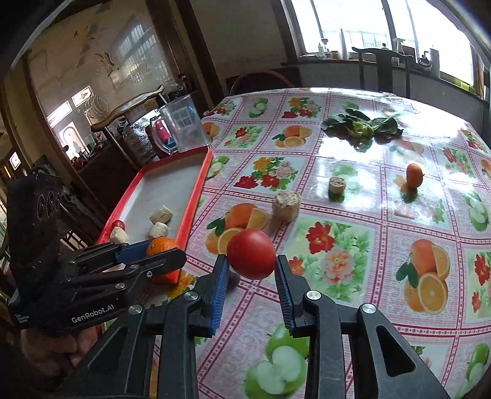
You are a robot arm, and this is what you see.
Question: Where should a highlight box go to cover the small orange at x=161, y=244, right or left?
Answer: Left

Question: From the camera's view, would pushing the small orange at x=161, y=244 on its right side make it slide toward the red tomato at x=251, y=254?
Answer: No

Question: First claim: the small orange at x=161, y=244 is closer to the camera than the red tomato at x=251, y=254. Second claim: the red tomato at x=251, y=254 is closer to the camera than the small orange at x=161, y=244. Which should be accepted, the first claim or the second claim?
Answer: The second claim

